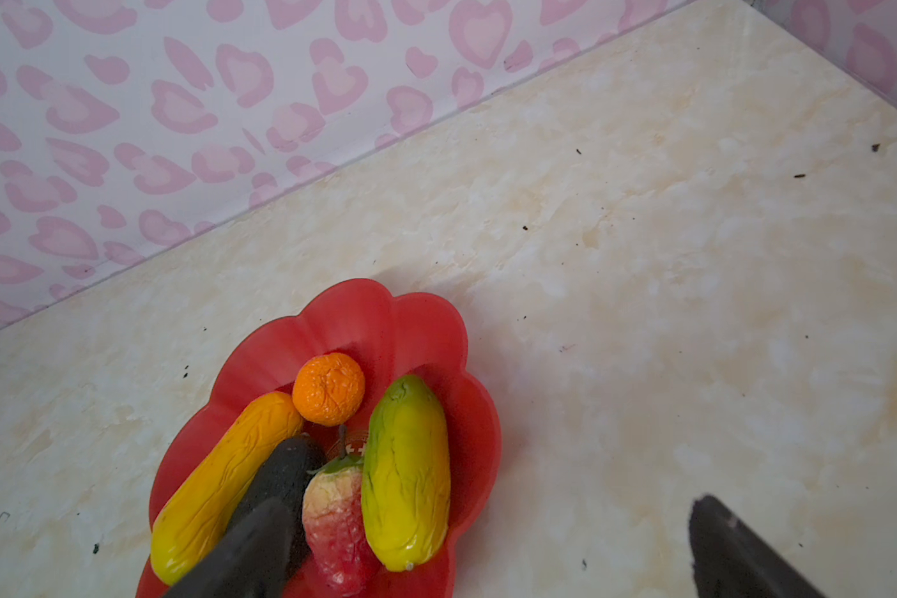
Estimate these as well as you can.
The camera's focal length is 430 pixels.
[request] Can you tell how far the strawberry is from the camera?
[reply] 9.8 inches
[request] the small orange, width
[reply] 1.9 inches
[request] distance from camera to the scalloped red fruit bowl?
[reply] 12.9 inches
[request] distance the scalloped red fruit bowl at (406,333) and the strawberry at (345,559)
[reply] 5.5 inches
